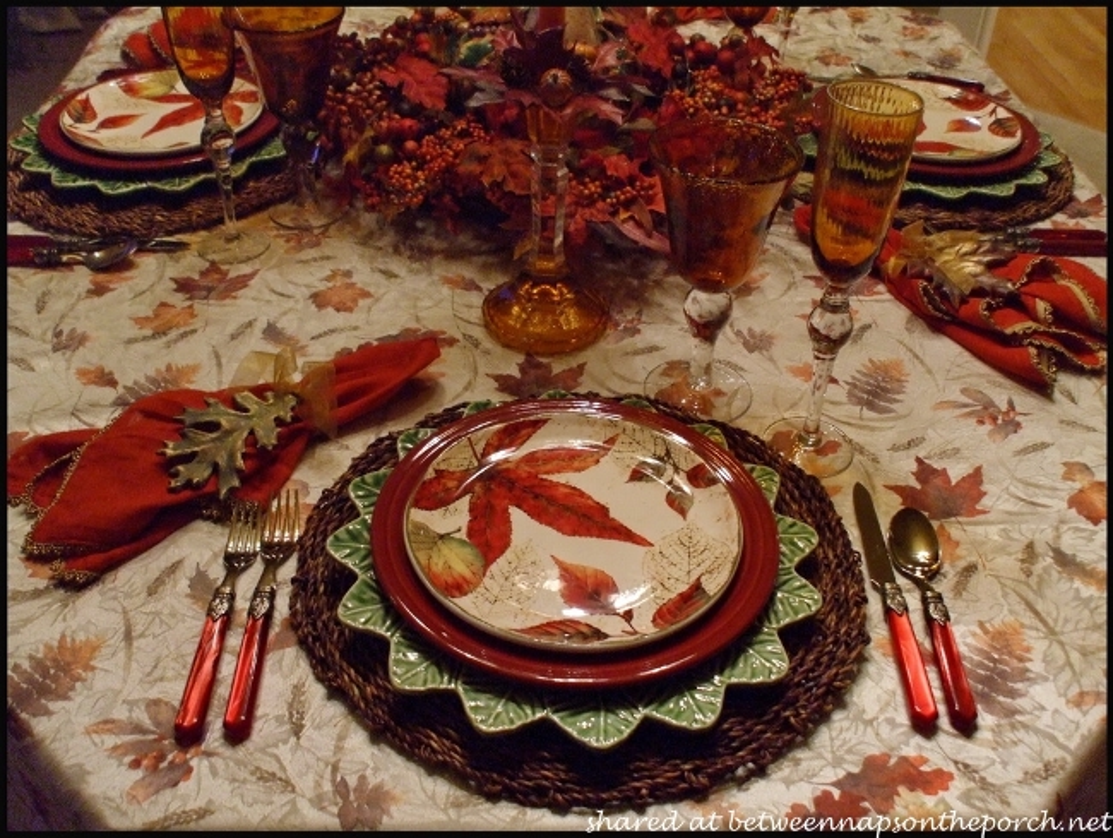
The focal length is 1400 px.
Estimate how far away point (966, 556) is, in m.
0.968
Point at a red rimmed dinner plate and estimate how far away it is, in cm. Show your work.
Pixel: (572, 657)
Edges: (374, 544), (774, 571)
Apparent span = √((774 - 374)² + (571 - 544)²) = 401 px
True span ≈ 24.6 cm
Depth = focal length · true span / apparent span = 1400 · 24.6 / 401 = 85.9 cm
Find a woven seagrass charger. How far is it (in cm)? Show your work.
Pixel: (552, 749)
Edges: (315, 672), (855, 672)
Apparent span = 855 - 315 = 540 px
True span ≈ 32.1 cm
Depth = focal length · true span / apparent span = 1400 · 32.1 / 540 = 83.2 cm
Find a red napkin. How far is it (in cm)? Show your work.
Pixel: (134, 468)
Edges: (24, 540), (439, 355)
Apparent span = √((439 - 24)² + (540 - 355)²) = 454 px
True span ≈ 32.0 cm
Depth = focal length · true span / apparent span = 1400 · 32.0 / 454 = 98.7 cm
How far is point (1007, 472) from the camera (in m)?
1.049
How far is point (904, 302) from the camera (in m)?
1.244
